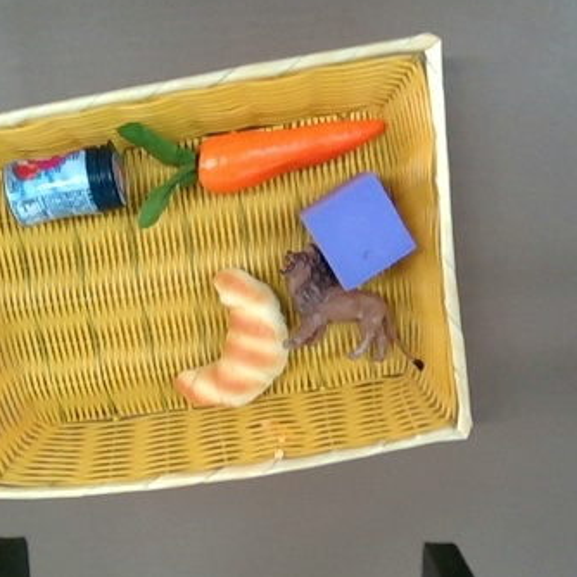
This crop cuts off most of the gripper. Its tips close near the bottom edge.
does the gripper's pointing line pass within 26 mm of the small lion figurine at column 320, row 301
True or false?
false
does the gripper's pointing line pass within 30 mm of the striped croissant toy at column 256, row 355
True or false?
true
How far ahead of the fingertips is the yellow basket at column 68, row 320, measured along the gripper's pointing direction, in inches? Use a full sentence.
Depth-wise, along the approach, the yellow basket at column 68, row 320 lies in front of the fingers by 15.3 in.
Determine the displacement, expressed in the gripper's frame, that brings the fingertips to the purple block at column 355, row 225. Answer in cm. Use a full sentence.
The TCP reaches the purple block at column 355, row 225 after a tool-frame translation of 6.8 cm to the right, 8.6 cm up and 31.6 cm forward.
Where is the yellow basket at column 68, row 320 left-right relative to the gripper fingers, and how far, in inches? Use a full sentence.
The side-to-side move that centers the gripper on the yellow basket at column 68, row 320 is 6.2 in to the left.
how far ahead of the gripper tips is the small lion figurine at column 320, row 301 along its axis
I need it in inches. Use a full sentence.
The approach depth from the fingertips to the small lion figurine at column 320, row 301 is about 13.9 in.
